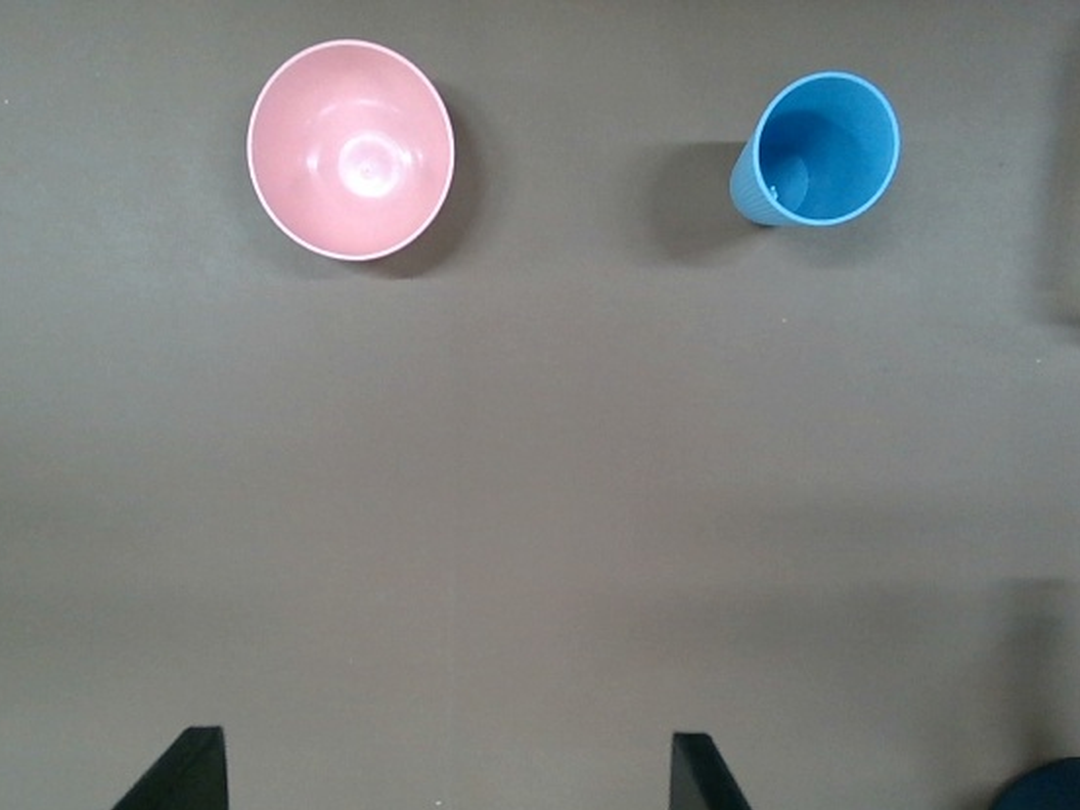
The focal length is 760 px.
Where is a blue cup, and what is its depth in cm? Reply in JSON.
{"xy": [816, 165], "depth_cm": 51.3}
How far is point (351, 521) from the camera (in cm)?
59.1
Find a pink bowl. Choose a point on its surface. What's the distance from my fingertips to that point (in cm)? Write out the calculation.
Where the fingertips would meet: at (455, 748), depth ≈ 16.4 cm
Pink bowl: at (351, 132), depth ≈ 52.7 cm
Forward = object depth - fingertip depth = 52.7 - 16.4 = 36.3 cm
Right of the fingertips ≈ -9.7 cm
Down from the fingertips ≈ -29.8 cm
Distance = √(forward² + right² + down²) = √(36.3² + (-9.7)² + (-29.8)²) = 48.0 cm
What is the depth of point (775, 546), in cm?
58.1
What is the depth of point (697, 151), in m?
0.53
